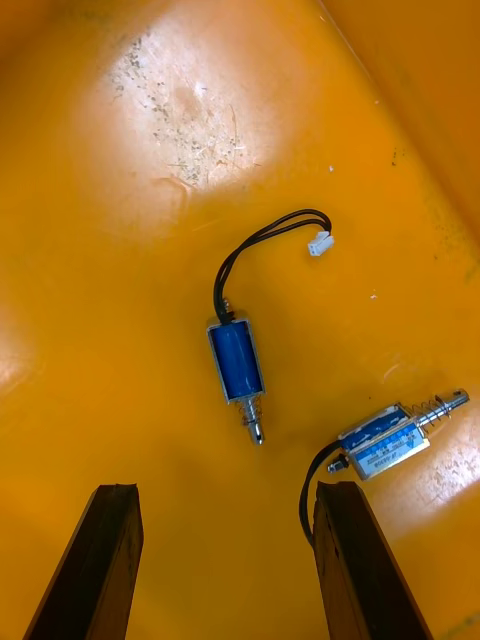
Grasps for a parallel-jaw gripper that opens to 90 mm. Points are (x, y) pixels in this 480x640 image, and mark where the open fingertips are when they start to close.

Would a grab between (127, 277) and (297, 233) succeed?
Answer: No

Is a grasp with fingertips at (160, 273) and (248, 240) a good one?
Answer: No

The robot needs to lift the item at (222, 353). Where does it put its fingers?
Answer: [[194, 388], [290, 360]]

